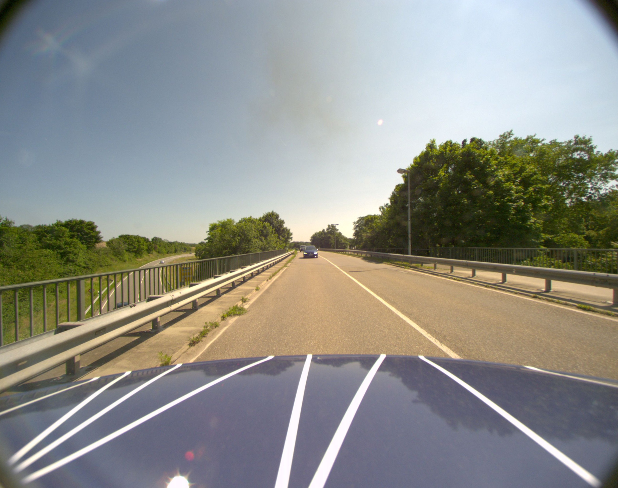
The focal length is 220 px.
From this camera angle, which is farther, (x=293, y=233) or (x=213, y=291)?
(x=293, y=233)

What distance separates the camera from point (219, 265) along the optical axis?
883 cm

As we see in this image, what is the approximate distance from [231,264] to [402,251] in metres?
22.7

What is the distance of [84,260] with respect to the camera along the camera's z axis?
1653 inches

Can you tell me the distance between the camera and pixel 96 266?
5196cm

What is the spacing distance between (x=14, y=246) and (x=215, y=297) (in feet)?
106

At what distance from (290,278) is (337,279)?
8.03 ft

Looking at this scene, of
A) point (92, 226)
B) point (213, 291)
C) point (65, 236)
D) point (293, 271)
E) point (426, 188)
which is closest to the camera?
point (213, 291)

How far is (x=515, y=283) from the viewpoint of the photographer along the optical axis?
25.7 ft

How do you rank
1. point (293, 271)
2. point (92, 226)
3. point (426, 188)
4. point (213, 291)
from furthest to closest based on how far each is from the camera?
point (92, 226) > point (426, 188) > point (293, 271) > point (213, 291)

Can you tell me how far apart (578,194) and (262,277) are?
37301 millimetres

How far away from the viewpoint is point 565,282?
5.28 m

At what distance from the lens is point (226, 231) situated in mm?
30237

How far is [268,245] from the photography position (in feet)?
102

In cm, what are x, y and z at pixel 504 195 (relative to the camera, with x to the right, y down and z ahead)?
(1478, -383, 1652)

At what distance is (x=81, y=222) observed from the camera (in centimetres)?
4909

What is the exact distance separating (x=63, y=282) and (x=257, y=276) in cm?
4169

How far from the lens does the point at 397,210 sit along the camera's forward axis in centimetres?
2103

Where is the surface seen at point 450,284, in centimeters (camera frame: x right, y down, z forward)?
(536, 144, 828)

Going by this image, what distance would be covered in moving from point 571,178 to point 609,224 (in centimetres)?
1346

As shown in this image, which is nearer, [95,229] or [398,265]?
[398,265]

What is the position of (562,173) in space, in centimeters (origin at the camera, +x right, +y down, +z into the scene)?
(3034, -881, 2614)
